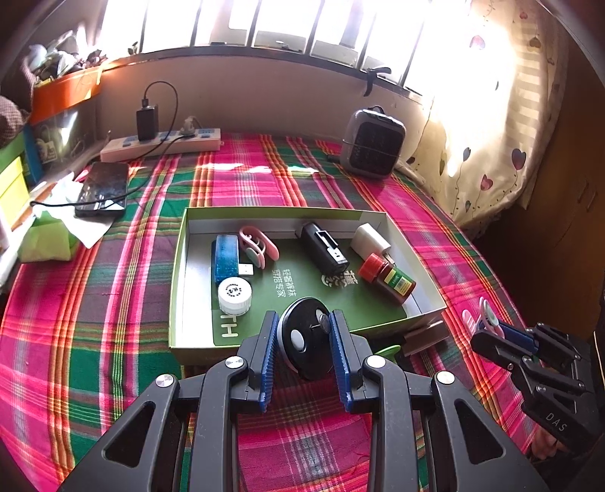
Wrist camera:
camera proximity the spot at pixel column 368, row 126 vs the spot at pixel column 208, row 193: spot at pixel column 208, row 193
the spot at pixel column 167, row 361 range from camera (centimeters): 14.3
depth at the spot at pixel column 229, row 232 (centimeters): 24.3
